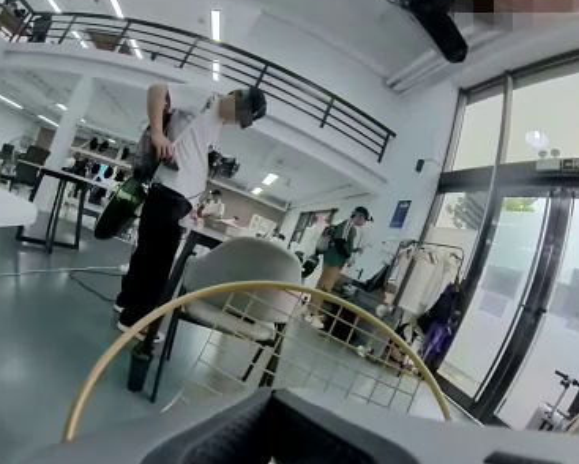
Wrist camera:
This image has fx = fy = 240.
[request] Quick one: depth of pixel (483, 303)?
Options: 1.2 m | 0.7 m | 3.8 m | 2.1 m
[reply] 2.1 m
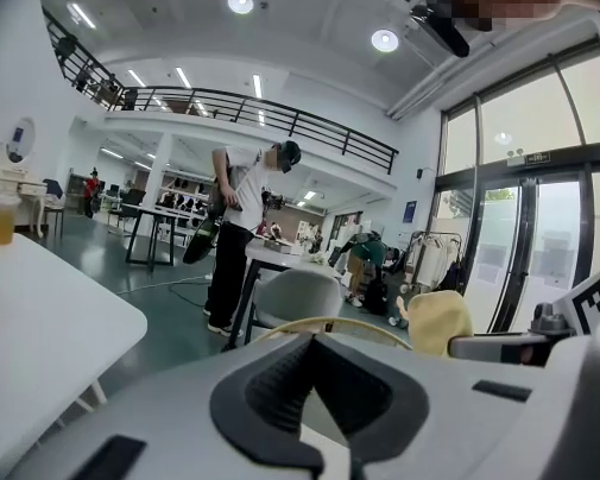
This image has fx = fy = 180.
[request] Quick one: depth of pixel (196, 112)?
Options: 3.4 m | 1.5 m | 5.1 m | 2.2 m
[reply] 3.4 m
